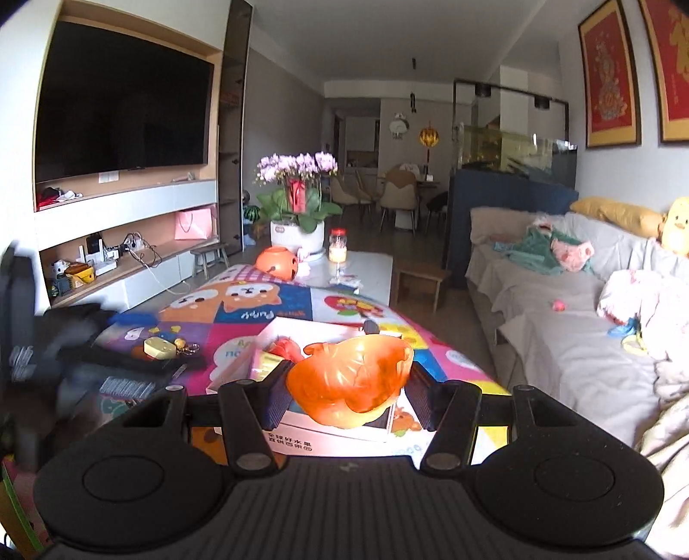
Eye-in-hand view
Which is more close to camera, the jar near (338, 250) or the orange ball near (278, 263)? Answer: The orange ball.
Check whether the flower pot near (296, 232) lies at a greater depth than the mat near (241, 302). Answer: Yes.
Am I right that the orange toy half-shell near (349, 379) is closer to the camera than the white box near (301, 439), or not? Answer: Yes.
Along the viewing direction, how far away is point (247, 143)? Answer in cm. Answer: 313.8 cm.
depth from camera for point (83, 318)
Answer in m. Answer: 0.234 m.
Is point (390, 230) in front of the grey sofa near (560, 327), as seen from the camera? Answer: No.
